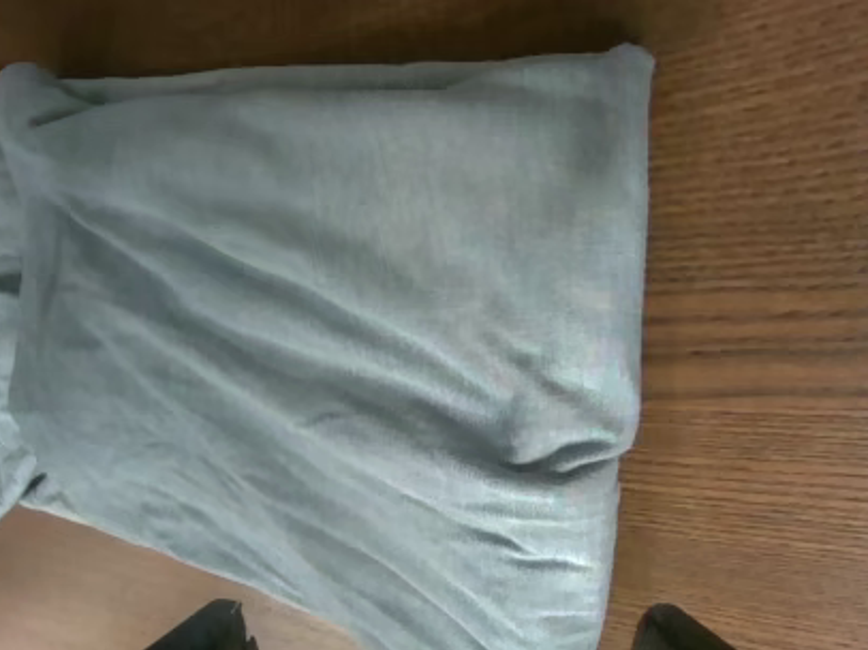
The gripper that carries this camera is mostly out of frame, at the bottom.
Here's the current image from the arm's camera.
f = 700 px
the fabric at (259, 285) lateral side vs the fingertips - Left.
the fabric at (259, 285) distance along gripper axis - 139 mm.
